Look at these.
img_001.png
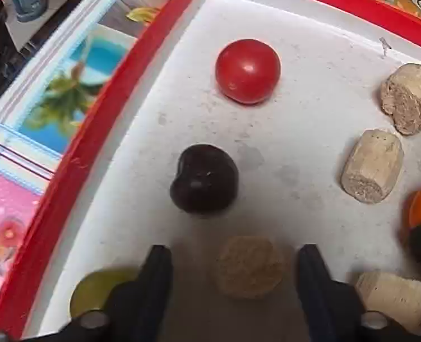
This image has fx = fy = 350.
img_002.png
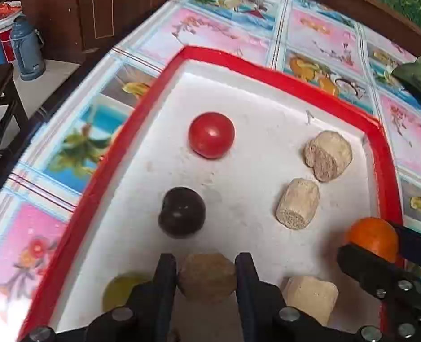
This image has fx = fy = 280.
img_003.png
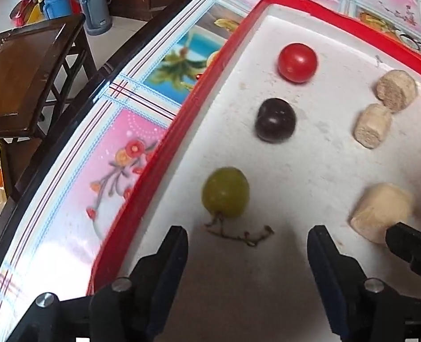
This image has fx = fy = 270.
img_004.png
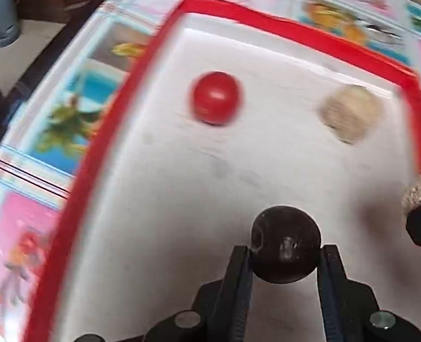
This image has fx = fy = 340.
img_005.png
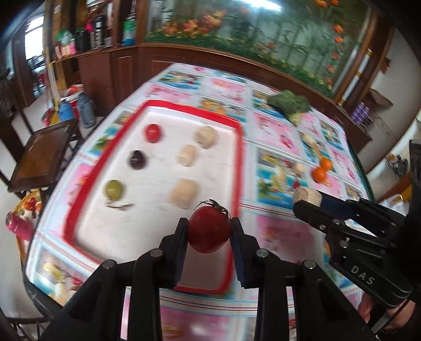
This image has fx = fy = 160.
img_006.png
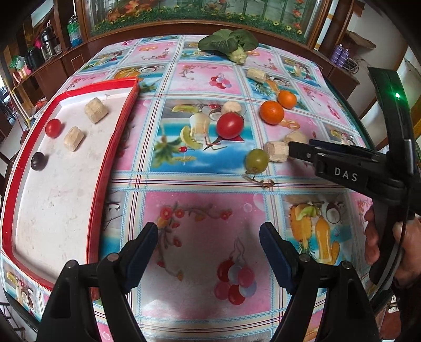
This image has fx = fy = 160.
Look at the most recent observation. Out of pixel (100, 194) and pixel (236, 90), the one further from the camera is pixel (236, 90).
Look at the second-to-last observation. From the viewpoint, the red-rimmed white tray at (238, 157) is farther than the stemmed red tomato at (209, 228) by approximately 0.15 meters.
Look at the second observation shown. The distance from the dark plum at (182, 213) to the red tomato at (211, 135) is 0.06 meters.
